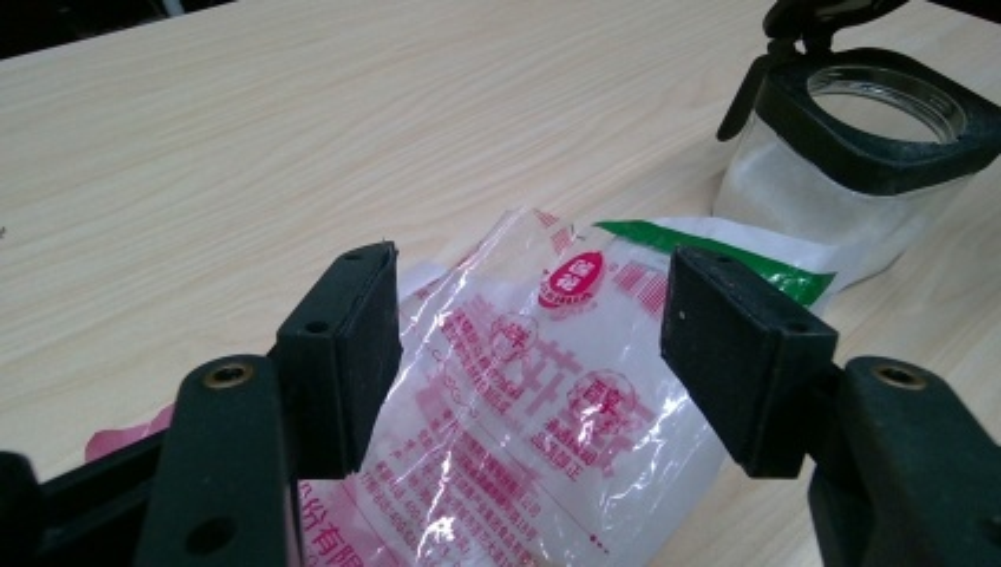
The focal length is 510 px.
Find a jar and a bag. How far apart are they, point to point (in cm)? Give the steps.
Jar: pixel (853, 178), depth ≈ 18.6 cm
Bag: pixel (532, 402), depth ≈ 16.2 cm
Gap across the image ≈ 14.1 cm
Depth gap = 18.6 - 16.2 = 2.4 cm
Distance = √(gap across the image² + depth gap²) = √(14.1² + 2.4²) = 14.3 cm
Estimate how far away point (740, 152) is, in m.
0.24
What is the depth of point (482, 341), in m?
0.18
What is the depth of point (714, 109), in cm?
34.4
